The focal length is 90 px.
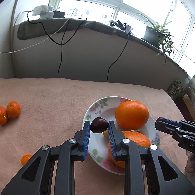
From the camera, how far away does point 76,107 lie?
212mm

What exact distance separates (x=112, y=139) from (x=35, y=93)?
225 millimetres

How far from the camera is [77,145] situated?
2.95 inches

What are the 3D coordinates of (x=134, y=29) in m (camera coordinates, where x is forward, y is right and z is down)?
(0.884, 0.475, -0.896)

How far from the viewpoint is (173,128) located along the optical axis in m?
0.119

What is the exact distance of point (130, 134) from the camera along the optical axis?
0.124m

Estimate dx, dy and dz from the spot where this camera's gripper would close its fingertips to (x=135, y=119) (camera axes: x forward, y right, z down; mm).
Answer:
(31, 69, 3)

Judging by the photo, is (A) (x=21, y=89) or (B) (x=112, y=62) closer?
(A) (x=21, y=89)

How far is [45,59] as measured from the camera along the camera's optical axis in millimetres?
328

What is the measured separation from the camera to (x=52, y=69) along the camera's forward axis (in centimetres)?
36.8

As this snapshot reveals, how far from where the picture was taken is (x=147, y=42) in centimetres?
36.6

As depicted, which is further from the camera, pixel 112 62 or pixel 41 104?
pixel 112 62

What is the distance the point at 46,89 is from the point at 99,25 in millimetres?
309

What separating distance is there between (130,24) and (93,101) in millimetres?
1186

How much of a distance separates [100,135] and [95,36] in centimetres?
35.1

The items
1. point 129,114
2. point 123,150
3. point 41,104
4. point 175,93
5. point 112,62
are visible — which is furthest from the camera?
point 175,93

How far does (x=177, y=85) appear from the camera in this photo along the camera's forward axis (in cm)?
61.0

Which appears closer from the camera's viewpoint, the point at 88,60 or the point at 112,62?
the point at 88,60

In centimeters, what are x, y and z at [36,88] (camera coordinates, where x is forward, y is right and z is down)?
(21.8, -17.0, -2.7)

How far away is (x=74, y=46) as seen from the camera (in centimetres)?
32.3

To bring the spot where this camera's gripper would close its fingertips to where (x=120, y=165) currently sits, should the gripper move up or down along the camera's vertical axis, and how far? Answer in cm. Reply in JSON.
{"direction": "down", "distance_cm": 6.1}

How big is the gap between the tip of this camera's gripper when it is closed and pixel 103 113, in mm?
70

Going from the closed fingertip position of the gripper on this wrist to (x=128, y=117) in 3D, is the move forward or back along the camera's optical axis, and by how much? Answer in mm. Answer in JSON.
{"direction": "forward", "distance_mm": 33}

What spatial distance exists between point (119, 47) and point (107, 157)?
409 mm

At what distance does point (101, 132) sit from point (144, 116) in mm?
101

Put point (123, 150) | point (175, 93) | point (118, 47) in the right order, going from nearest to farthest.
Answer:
point (123, 150) < point (118, 47) < point (175, 93)

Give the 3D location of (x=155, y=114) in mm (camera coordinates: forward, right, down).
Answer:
(266, 197, 58)
